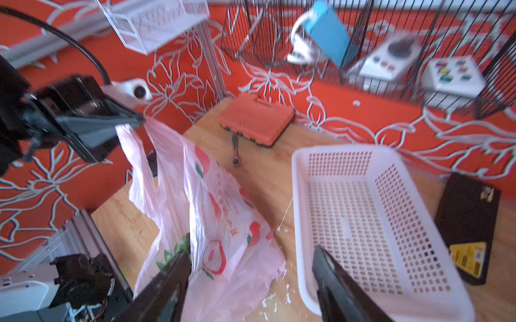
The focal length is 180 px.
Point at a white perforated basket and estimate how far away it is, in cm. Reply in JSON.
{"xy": [361, 212], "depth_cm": 48.6}
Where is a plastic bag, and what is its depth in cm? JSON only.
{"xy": [239, 246], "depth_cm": 30.8}
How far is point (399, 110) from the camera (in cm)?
48.9
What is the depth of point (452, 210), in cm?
43.6
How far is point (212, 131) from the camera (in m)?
0.79
